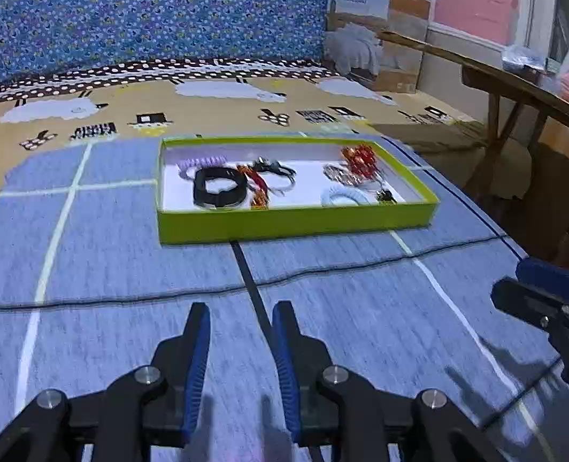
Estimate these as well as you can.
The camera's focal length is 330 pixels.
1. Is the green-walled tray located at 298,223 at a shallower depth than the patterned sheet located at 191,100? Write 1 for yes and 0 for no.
1
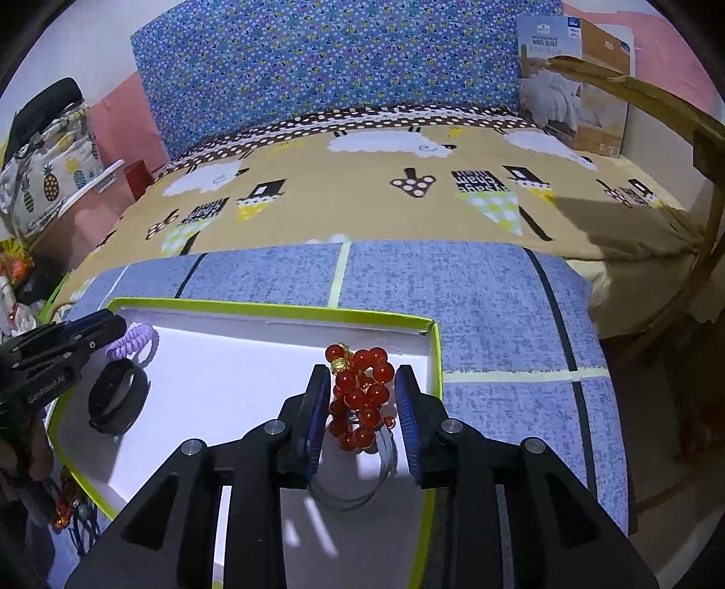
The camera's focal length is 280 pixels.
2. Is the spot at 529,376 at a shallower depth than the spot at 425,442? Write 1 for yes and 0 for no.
0
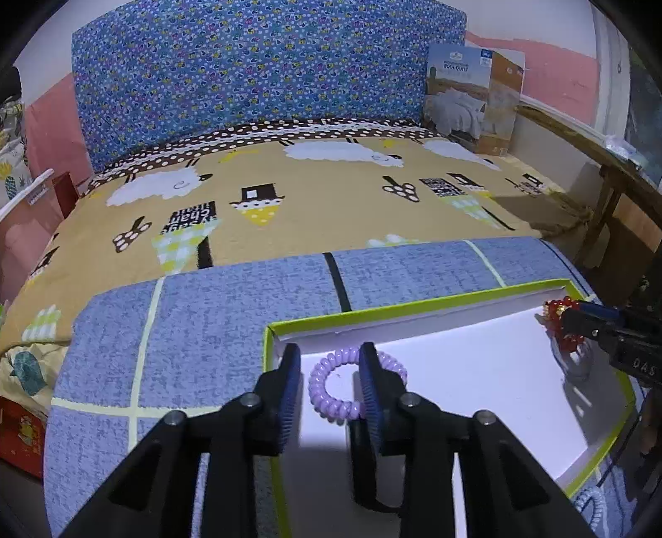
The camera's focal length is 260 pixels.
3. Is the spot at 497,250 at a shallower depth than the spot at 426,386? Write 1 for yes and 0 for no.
0
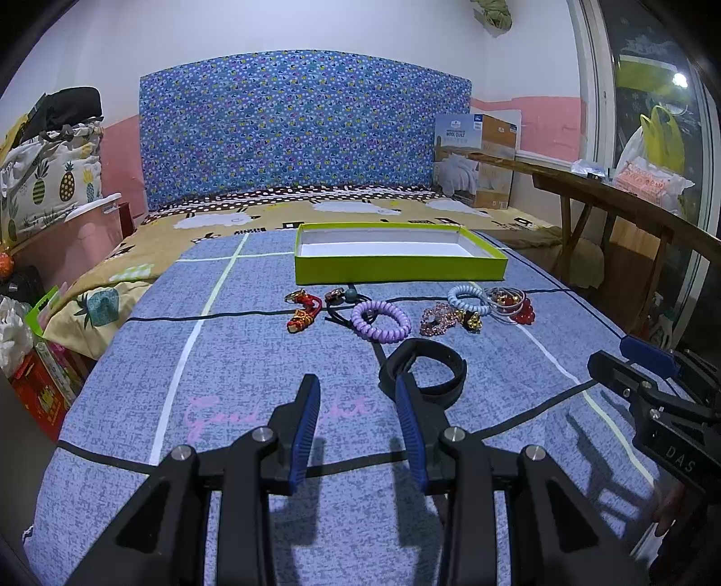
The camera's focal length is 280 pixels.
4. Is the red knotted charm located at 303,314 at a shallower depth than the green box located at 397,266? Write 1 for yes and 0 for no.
1
